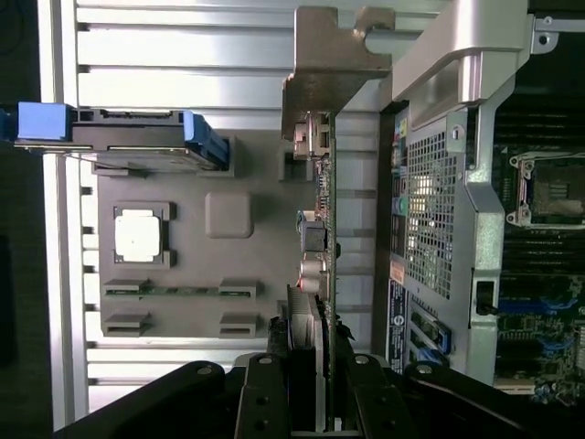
> What's the depth to the spot at pixel (107, 42)? Reply in plain English.
0.350 m from the camera.
> What's the range from the camera to the spot at pixel (445, 245)? Reply in plain English.
About 0.236 m.
> Where along the depth axis is the spot at pixel (222, 315), counting from the camera? Reply in plain English.
About 0.362 m from the camera.
